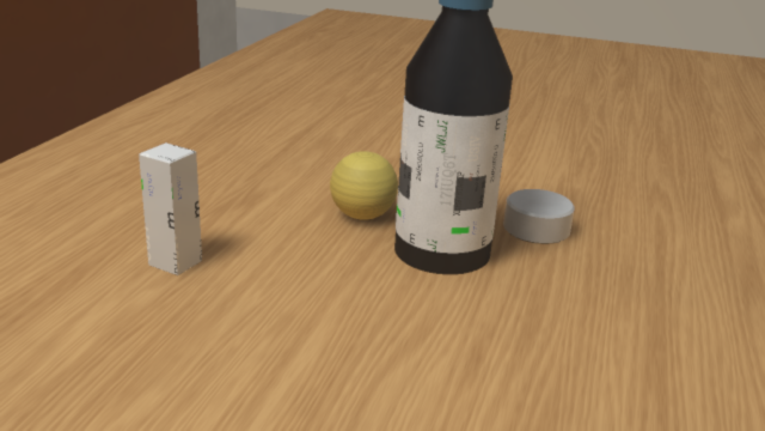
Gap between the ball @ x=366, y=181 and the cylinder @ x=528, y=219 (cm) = 7.4 centimeters
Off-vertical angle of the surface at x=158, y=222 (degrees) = 0°
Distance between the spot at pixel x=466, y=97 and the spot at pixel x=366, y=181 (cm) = 10.8 centimeters
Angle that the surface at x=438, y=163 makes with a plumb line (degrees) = 0°
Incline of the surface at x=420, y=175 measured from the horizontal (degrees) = 90°
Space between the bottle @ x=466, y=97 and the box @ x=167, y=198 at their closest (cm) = 11.9 centimeters
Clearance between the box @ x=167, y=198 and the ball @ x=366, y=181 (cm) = 9.7 centimeters
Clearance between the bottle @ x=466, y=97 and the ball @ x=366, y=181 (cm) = 1.5 centimeters
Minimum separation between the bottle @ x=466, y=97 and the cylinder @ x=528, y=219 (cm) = 2.3 centimeters
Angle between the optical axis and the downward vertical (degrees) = 65°
